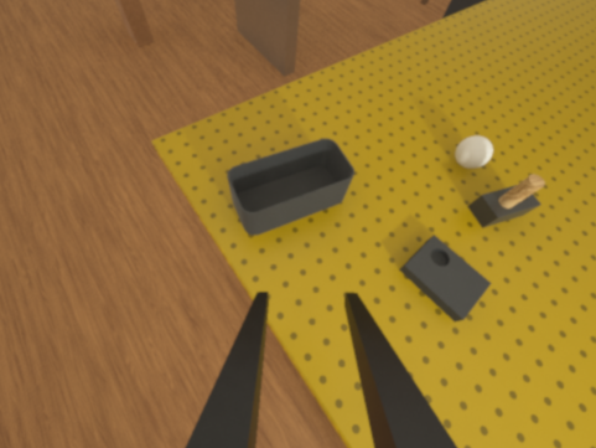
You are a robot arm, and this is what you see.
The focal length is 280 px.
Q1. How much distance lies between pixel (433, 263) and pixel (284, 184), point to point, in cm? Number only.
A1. 19.8

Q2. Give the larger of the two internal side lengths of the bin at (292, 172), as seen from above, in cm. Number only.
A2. 13.2

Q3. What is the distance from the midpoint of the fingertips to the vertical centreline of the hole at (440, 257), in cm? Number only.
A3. 18.2

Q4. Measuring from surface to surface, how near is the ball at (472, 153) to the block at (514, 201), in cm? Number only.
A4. 4.3

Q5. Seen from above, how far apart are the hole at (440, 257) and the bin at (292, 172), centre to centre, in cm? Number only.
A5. 18.7

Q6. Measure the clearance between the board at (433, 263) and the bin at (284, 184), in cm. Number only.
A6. 10.5

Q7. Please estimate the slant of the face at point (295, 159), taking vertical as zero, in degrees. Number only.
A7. 0

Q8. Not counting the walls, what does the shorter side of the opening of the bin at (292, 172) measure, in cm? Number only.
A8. 6.1

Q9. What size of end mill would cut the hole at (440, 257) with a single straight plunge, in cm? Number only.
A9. 2.1

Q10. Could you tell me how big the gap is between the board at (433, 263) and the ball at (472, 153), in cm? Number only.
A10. 12.7

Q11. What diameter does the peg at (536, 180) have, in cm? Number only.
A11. 1.7

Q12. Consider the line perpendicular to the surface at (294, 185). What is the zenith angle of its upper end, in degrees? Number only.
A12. 0

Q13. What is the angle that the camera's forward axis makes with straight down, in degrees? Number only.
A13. 27

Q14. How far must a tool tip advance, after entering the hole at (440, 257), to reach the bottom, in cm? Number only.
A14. 0.8

